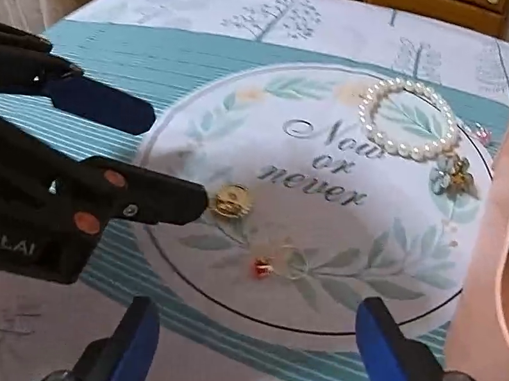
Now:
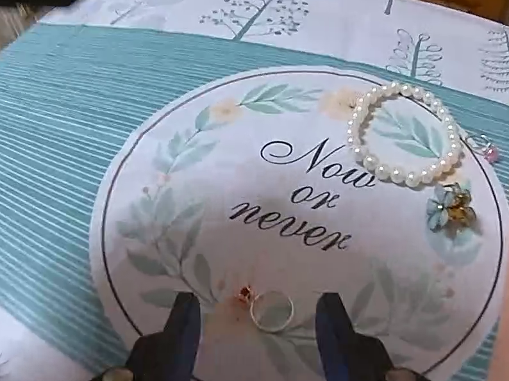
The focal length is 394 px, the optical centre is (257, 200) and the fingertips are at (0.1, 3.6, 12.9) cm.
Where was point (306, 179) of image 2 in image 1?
[324, 150]
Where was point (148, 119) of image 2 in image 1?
[180, 100]
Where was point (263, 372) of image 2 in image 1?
[293, 303]
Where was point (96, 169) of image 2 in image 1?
[133, 138]
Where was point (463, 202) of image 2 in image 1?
[461, 168]
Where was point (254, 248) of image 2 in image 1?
[281, 202]
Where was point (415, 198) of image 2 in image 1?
[420, 168]
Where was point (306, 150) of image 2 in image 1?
[324, 128]
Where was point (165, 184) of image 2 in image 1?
[199, 150]
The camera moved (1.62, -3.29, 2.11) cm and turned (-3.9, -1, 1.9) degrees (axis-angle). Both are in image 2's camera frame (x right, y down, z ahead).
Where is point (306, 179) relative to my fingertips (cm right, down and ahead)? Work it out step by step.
Match in image 1: (324, 150)
Lens distortion: small
With the camera's turn undone = (324, 150) rotated by (3.9, 1, -1.9) degrees = (330, 120)
Shift in y = 120 - 179 = -59 px
Pixels from centre = 120 - 200 = -80 px
Depth = (focal length * move down - pixels from centre * move ahead) / shift = (394 * (-3.29) - (-80) * 2.11) / (-59) = (-1296.26 - (-168.8)) / (-59) = -1127.46 / (-59) = 19.1 cm
Right of the camera = (x - centre x) * depth / focal length = (306 - 257) * 19.1 / 394 = 2.4 cm
Down from the camera = (y - centre y) * depth / focal length = (179 - 200) * 19.1 / 394 = -1.0 cm
From the fingertips = (right, down, depth) - fingertips = (2.4, -1.0, 19.1) - (0.1, 3.6, 12.9) = (2.3, -4.6, 6.2) cm
Is that point where the fingertips would close? no
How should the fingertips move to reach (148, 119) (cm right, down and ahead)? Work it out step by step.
Match in image 1: (180, 100)
Lens distortion: small
With the camera's turn undone = (180, 100) rotated by (3.9, 1, -1.9) degrees = (182, 74)
Shift in y = 74 - 119 = -45 px
Pixels from centre = 74 - 200 = -126 px
Depth = (focal length * move down - pixels from centre * move ahead) / shift = (394 * (-3.29) - (-126) * 2.11) / (-45) = (-1296.26 - (-265.86)) / (-45) = -1030.4 / (-45) = 22.9 cm
Right of the camera ~ -6.6 cm
Down from the camera ~ -4.9 cm
From the fingertips = (right, down, depth) - fingertips = (-6.6, -4.9, 22.9) - (0.1, 3.6, 12.9) = (-6.7, -8.5, 10.0) cm
Is that point where the fingertips would close? no
